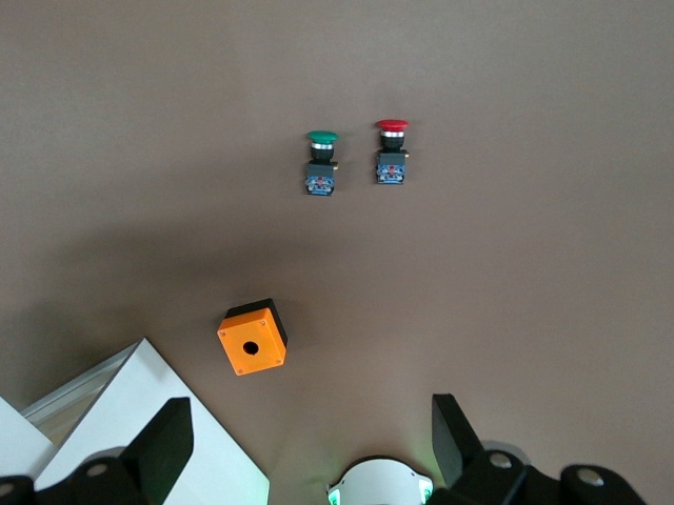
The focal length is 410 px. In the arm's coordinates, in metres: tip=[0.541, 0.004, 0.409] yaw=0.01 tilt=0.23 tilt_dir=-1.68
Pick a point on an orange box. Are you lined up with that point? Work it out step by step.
Orange box: pixel (251, 331)
Spot straight below the gripper: (335, 195)
Error right in the picture ~ -0.118 m
Error up in the picture ~ -0.175 m
Picture right, in the arm's axes = (cos(yaw), sin(yaw)) = (cos(0.01), sin(0.01)) = (1.000, 0.010)
Picture up, in the arm's axes = (-sin(yaw), cos(yaw)) = (-0.010, 1.000)
Move = error right * picture right + error up * picture up = -0.118 * (1.000, 0.010) + (-0.175) * (-0.010, 1.000) = (-0.116, -0.176) m
Goal = tip + move = (0.541, 0.004) + (-0.116, -0.176) = (0.425, -0.172) m
Length of the move = sqrt((-0.116)**2 + (-0.176)**2) = 0.211 m
Lined up (within 0.02 m)? 0.211 >= 0.02, so no
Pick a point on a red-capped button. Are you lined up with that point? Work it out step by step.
Red-capped button: pixel (390, 125)
Spot straight below the gripper: (335, 195)
Error right in the picture ~ 0.068 m
Error up in the picture ~ 0.090 m
Picture right, in the arm's axes = (cos(yaw), sin(yaw)) = (cos(0.01), sin(0.01)) = (1.000, 0.010)
Picture up, in the arm's axes = (-sin(yaw), cos(yaw)) = (-0.010, 1.000)
Move = error right * picture right + error up * picture up = 0.068 * (1.000, 0.010) + 0.090 * (-0.010, 1.000) = (0.067, 0.091) m
Goal = tip + move = (0.541, 0.004) + (0.067, 0.091) = (0.608, 0.095) m
Length of the move = sqrt(0.067**2 + 0.091**2) = 0.113 m
Lined up (within 0.02 m)? 0.113 >= 0.02, so no
